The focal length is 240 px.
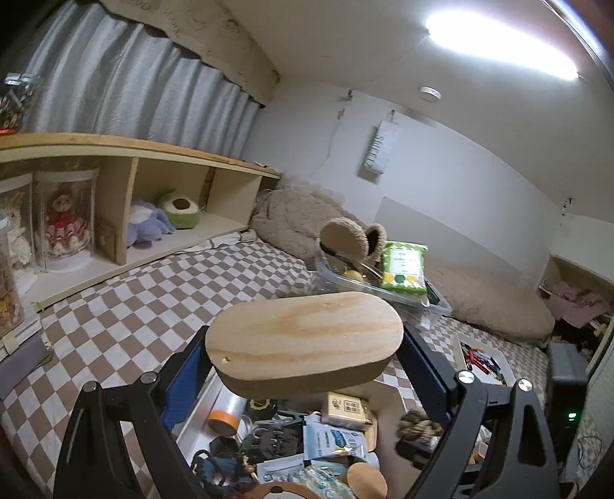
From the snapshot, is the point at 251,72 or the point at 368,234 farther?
the point at 251,72

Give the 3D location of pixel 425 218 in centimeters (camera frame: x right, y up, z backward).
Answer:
(69.1, 25.9, -121.1)

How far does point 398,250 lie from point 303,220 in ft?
1.87

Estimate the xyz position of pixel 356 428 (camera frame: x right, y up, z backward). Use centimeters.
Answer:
(7.7, -24.4, -28.0)

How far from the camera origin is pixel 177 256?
618 mm

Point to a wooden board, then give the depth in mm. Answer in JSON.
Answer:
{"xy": [303, 337], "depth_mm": 96}

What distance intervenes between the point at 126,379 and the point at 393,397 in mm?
410

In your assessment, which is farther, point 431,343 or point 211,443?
point 431,343

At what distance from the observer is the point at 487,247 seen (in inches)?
45.46

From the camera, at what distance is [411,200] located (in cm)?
120.7

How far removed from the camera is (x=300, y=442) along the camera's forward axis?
0.24m

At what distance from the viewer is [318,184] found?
1291 millimetres

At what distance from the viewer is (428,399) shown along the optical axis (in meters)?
0.07

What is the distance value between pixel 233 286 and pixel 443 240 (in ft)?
3.90

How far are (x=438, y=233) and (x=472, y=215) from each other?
0.876 feet

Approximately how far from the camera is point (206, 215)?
102.4cm

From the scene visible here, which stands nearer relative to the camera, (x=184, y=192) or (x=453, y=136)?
(x=184, y=192)

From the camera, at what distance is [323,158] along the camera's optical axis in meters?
1.25
